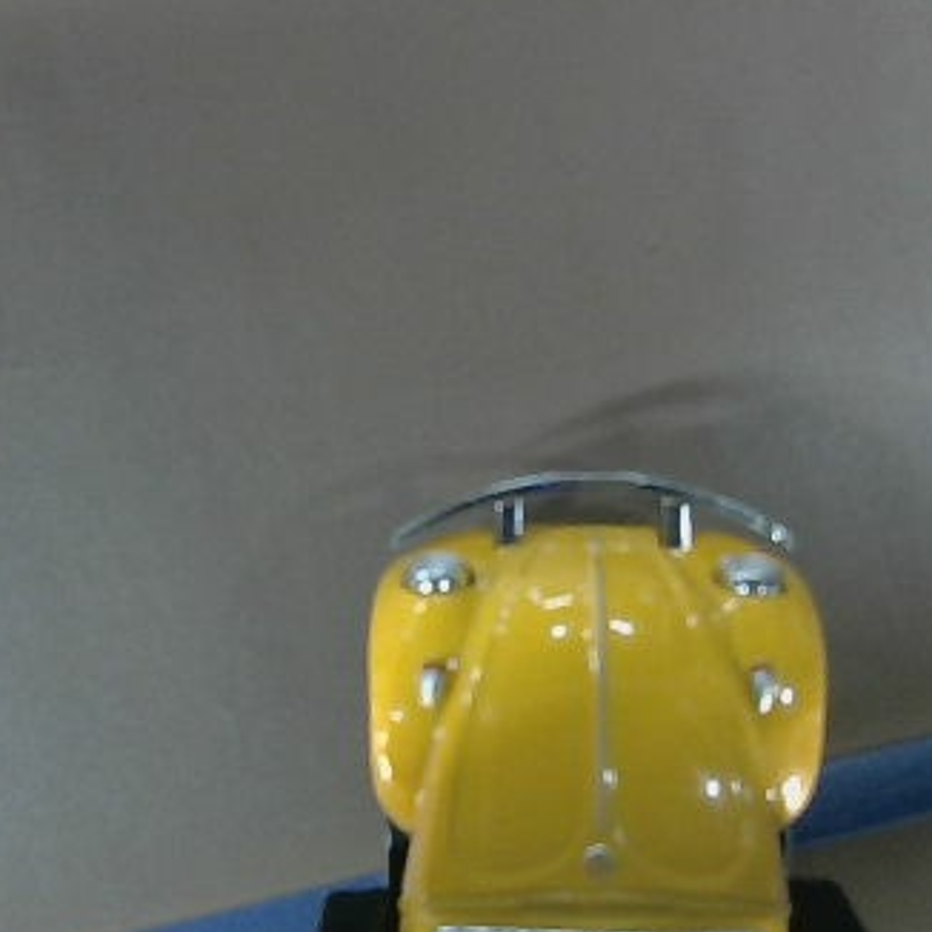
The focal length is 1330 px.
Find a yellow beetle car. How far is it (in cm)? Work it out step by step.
Position in the image: (598, 647)
Edges: (393, 824), (787, 824)
Size in pixels = 787 - 393 = 394 px
Real size ≈ 4.1 cm
Distance from the camera = focal length * real size / size in pixels = 1330 * 4.1 / 394 = 13.8 cm
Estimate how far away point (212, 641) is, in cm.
17.2
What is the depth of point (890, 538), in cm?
16.7
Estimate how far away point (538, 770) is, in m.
0.13
